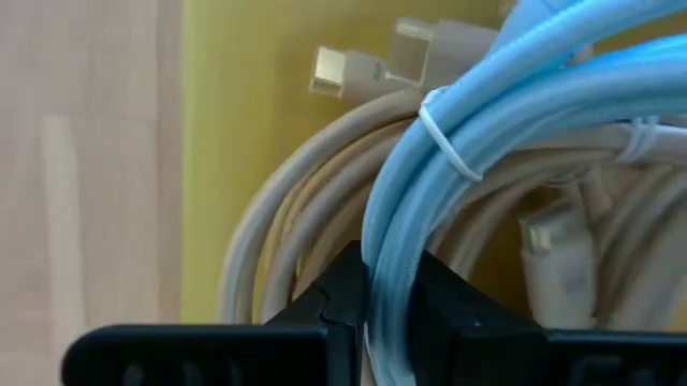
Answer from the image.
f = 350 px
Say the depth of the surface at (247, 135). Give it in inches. Approximately 5.5 inches
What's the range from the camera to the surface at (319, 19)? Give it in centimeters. Approximately 13.4 centimeters
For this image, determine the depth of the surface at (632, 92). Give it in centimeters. Approximately 6.5 centimeters
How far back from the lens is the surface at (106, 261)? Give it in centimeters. Approximately 14.6 centimeters
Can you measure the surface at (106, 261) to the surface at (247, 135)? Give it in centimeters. Approximately 8.1 centimeters
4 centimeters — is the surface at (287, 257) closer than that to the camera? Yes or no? No
